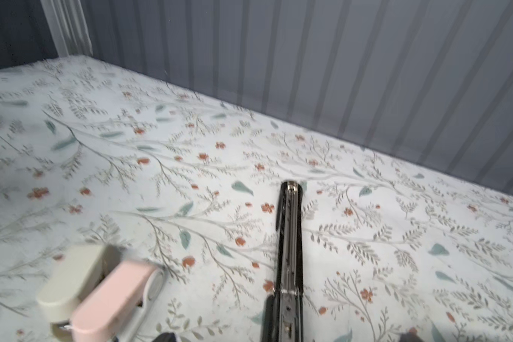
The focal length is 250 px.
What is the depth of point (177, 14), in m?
0.487
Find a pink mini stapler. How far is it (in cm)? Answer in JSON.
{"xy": [105, 320], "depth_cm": 15.5}
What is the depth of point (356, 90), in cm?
47.6
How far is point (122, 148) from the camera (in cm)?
33.9
